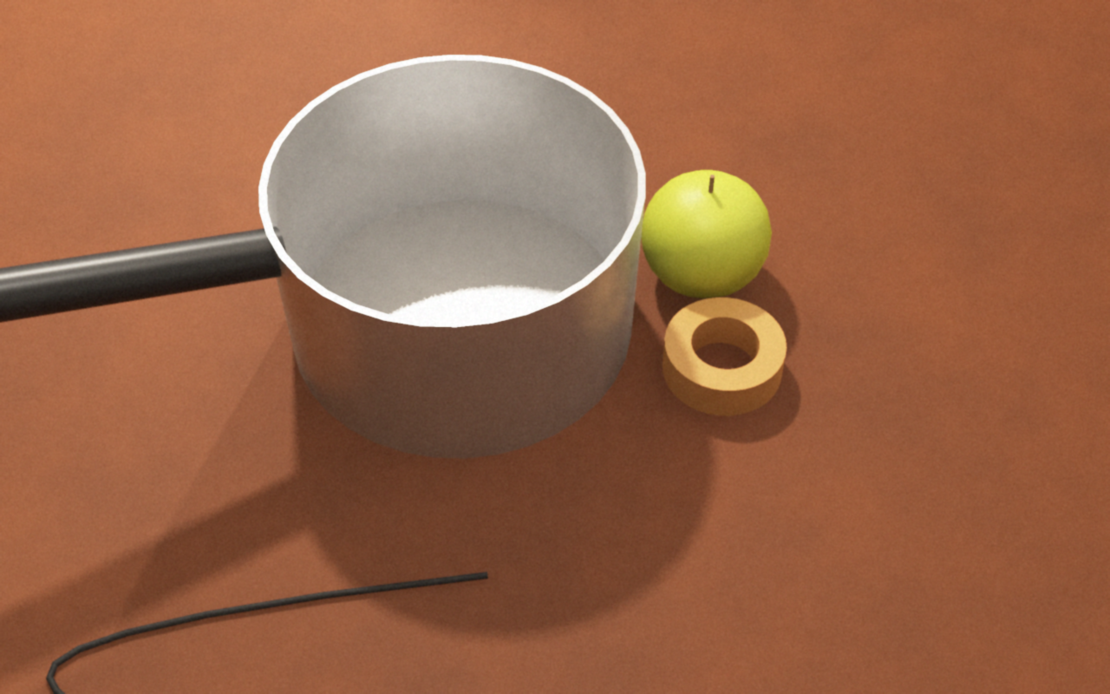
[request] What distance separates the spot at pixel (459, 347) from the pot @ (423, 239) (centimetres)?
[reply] Approximately 15.8 cm
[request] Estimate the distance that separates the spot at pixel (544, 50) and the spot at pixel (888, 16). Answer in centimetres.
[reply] Approximately 20.3 cm
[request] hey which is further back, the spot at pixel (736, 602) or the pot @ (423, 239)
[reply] The pot @ (423, 239)
